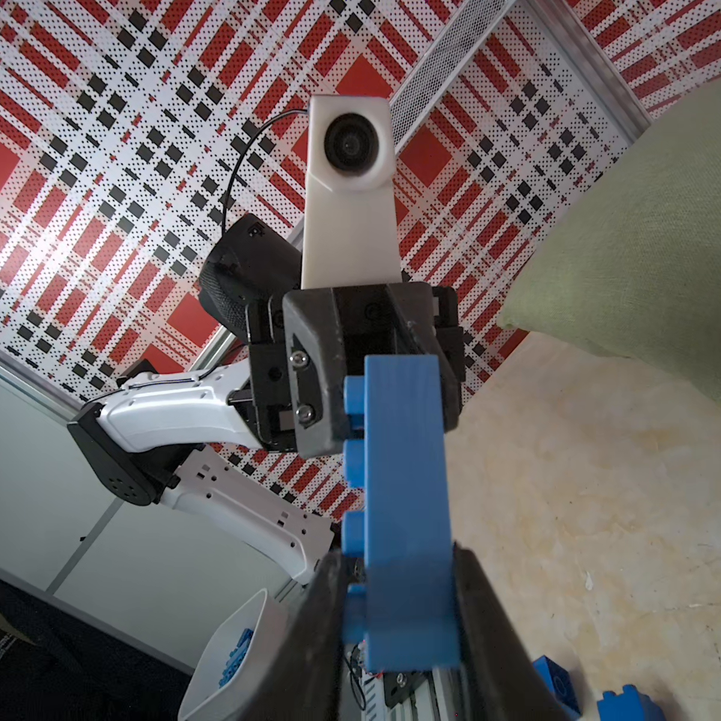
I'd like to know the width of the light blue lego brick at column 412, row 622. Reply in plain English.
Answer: A gripper closing on the light blue lego brick at column 412, row 622 needs an opening of about 1.9cm.
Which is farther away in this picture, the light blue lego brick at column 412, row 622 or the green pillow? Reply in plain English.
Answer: From the camera's viewpoint, the farther of the light blue lego brick at column 412, row 622 and the green pillow is the green pillow.
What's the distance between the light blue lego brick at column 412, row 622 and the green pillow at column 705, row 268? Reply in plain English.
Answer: As the crow flies, the light blue lego brick at column 412, row 622 to the green pillow at column 705, row 268 is 35.5cm.
